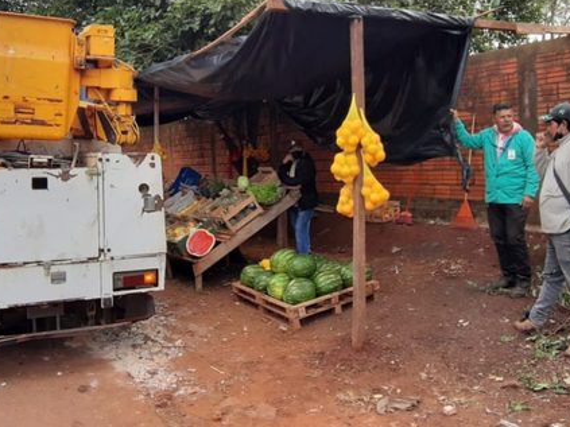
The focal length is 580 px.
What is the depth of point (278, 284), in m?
6.41
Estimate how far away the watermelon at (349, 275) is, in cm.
641.0
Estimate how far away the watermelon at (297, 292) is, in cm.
611.7
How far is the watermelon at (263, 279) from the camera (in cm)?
679.7
